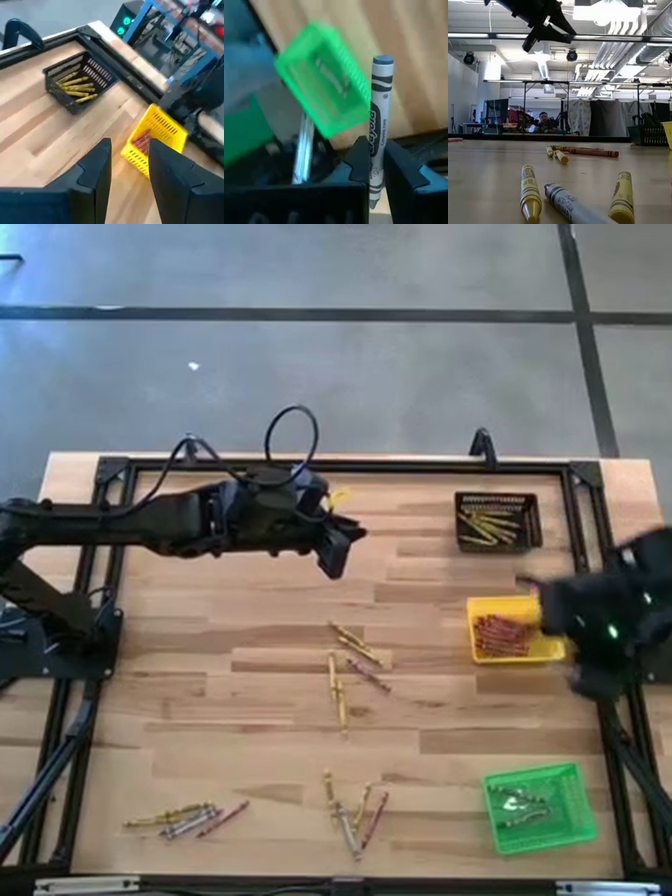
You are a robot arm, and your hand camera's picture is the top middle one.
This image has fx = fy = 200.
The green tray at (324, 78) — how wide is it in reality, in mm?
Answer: 157 mm
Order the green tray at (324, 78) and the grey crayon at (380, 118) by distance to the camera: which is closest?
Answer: The grey crayon
